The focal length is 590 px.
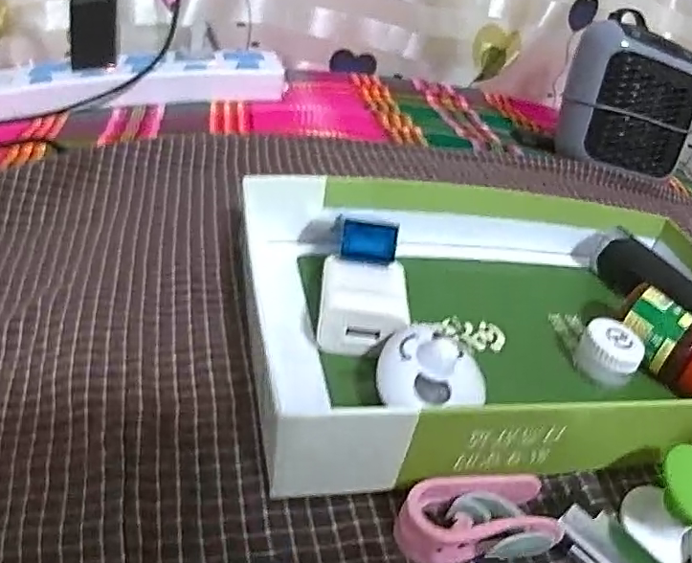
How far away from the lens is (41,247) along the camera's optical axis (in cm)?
25.4

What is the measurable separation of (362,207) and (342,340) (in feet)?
0.278

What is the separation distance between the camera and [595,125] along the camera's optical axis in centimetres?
41.8

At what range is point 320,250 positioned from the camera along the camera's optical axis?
10.78 inches

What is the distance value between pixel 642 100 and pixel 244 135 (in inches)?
11.69

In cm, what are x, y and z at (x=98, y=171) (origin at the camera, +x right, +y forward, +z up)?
(-13.3, 29.9, 6.5)

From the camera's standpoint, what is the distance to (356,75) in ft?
1.815

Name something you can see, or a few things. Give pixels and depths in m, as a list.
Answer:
- white round gadget (430, 375): 0.183 m
- white cap (609, 349): 0.216 m
- grey fan heater (632, 103): 0.407 m
- white power strip (129, 79): 0.408 m
- white charger (360, 301): 0.210 m

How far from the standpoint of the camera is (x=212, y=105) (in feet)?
1.419

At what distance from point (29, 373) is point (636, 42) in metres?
0.439

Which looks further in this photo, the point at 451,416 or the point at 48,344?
the point at 48,344

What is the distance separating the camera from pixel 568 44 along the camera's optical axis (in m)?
0.545

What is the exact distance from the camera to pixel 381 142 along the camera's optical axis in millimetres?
410

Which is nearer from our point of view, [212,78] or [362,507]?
[362,507]

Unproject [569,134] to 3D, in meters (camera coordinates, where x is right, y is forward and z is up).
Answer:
(0.171, 0.432, 0.122)

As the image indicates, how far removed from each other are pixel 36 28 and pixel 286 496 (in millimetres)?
516

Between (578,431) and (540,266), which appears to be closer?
(578,431)

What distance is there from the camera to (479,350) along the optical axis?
23.0 cm
